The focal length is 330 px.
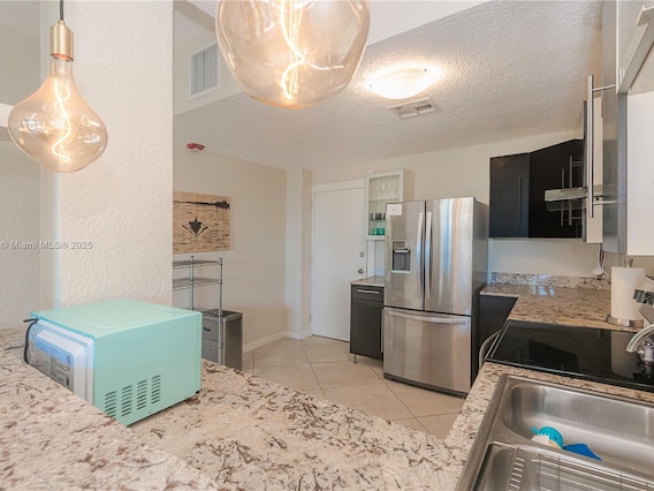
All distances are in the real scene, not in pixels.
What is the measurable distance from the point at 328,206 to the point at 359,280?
1231 mm

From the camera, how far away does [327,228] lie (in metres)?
4.38

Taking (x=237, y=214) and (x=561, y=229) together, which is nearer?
(x=561, y=229)

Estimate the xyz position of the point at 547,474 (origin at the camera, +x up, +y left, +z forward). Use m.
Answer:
(-0.51, -0.49, 0.76)

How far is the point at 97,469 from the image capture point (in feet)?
1.41

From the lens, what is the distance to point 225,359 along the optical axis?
2.91 m

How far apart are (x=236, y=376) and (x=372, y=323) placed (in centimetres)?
255

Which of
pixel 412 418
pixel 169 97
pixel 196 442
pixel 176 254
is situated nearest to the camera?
pixel 196 442

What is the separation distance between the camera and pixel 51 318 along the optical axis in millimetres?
786

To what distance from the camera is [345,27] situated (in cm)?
58

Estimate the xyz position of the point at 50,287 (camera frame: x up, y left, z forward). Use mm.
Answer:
(-140, 921, 1046)

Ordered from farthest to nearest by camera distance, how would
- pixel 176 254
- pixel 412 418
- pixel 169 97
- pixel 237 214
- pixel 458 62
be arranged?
pixel 237 214
pixel 176 254
pixel 412 418
pixel 458 62
pixel 169 97

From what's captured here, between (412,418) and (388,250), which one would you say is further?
(388,250)

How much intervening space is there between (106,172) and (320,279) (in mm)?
3497

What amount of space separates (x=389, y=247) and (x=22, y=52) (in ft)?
9.62

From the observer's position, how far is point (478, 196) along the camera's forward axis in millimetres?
3404

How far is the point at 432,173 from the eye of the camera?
366 cm

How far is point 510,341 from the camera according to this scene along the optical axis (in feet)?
4.77

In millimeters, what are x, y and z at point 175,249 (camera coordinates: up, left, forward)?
(-39, 1437, 3033)

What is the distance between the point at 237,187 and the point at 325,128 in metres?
1.45

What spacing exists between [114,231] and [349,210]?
3272 millimetres

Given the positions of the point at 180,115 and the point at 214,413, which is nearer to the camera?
the point at 214,413

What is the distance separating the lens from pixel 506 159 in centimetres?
287
